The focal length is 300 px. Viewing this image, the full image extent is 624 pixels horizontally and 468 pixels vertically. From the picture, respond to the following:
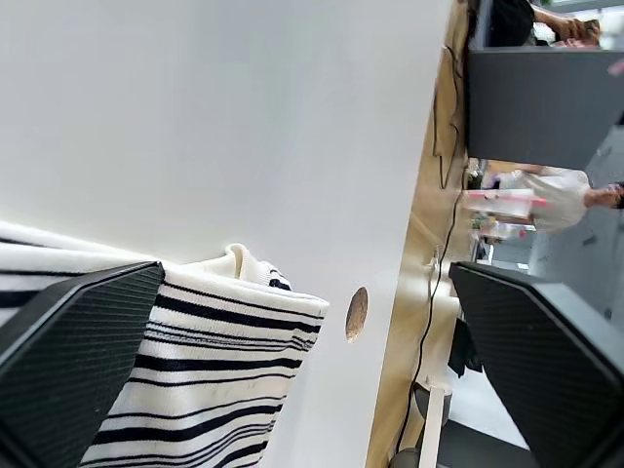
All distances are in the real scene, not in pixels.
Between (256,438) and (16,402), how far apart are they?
4.98 inches

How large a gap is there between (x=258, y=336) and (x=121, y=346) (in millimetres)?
61

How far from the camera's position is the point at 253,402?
0.14 m

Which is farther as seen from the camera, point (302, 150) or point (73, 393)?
point (302, 150)

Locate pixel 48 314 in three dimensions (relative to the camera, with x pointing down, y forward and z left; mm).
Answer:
(12, 57, 51)

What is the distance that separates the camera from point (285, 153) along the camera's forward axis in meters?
0.15

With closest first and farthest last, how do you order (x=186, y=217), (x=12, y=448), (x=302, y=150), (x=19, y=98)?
(x=12, y=448)
(x=19, y=98)
(x=186, y=217)
(x=302, y=150)

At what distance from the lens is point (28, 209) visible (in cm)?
7.5

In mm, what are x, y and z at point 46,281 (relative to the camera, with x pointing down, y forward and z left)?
(8, 79, 71)

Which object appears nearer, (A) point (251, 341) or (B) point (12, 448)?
(B) point (12, 448)

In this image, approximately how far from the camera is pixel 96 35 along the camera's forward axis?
8.0 cm

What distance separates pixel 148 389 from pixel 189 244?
51 millimetres

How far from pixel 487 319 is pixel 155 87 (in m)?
0.12

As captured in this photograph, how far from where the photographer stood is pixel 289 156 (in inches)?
5.91

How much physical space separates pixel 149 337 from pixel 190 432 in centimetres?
4.8

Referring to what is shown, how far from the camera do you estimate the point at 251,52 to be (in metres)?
0.12

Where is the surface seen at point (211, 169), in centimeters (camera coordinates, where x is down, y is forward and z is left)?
(-3.2, 11.5, 3.9)

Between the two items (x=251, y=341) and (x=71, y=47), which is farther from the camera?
(x=251, y=341)

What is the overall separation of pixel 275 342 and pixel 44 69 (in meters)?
0.12

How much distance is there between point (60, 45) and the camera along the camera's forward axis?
0.07 meters

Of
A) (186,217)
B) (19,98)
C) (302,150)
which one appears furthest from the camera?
(302,150)

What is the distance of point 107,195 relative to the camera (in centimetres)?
9.0

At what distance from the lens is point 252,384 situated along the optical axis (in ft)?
0.44
